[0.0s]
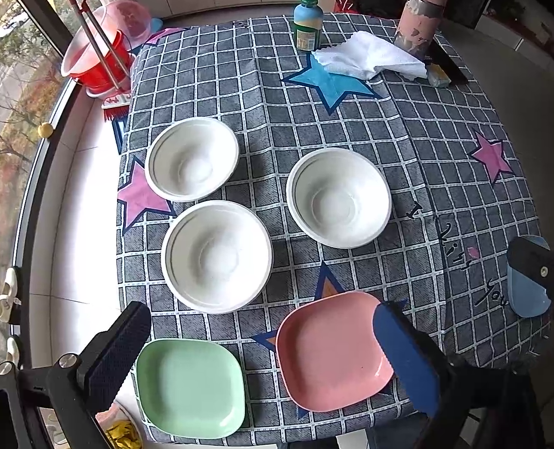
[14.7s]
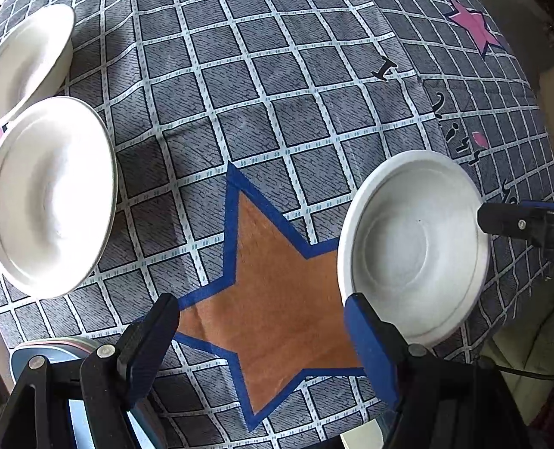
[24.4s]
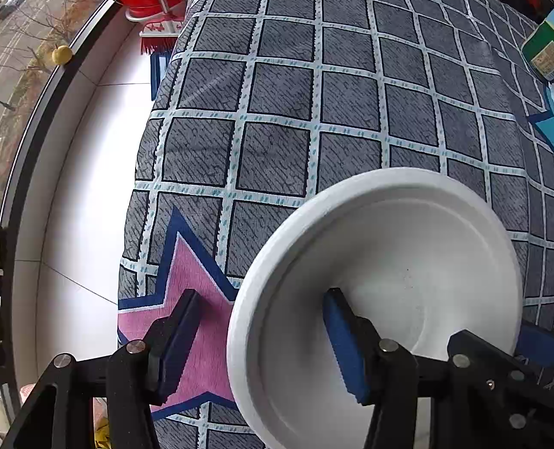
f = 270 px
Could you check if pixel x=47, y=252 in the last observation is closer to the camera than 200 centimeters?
yes
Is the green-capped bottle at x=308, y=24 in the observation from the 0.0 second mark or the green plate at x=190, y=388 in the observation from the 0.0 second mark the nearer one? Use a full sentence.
Looking at the green-capped bottle at x=308, y=24 in the observation from the 0.0 second mark and the green plate at x=190, y=388 in the observation from the 0.0 second mark, the camera sits closer to the green plate.
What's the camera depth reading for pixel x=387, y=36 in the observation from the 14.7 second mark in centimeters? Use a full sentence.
The depth of pixel x=387, y=36 in the observation from the 14.7 second mark is 16.9 centimeters.
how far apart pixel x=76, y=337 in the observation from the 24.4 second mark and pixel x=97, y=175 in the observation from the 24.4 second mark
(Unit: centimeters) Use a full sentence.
The straight-line distance between pixel x=76, y=337 in the observation from the 24.4 second mark and pixel x=97, y=175 in the observation from the 24.4 second mark is 59.8 centimeters.
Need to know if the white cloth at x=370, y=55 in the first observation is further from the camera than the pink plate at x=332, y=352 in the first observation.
yes
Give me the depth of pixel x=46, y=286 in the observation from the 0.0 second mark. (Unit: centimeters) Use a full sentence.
The depth of pixel x=46, y=286 in the observation from the 0.0 second mark is 87.6 centimeters.
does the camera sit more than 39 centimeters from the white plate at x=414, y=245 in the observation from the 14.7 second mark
no
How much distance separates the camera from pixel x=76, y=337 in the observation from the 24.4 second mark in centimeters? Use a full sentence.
The distance between the camera and pixel x=76, y=337 in the observation from the 24.4 second mark comes out to 68.3 centimeters.
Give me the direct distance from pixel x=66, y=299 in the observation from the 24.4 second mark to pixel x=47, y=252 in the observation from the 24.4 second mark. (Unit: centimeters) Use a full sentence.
Pixel x=66, y=299 in the observation from the 24.4 second mark and pixel x=47, y=252 in the observation from the 24.4 second mark are 20.2 centimeters apart.
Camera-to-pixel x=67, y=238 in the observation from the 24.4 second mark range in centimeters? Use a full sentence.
The z-distance from the camera to pixel x=67, y=238 in the observation from the 24.4 second mark is 72.6 centimeters.
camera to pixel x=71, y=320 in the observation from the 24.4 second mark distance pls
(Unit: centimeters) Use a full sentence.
From the lens, pixel x=71, y=320 in the observation from the 24.4 second mark is about 69.2 centimeters away.
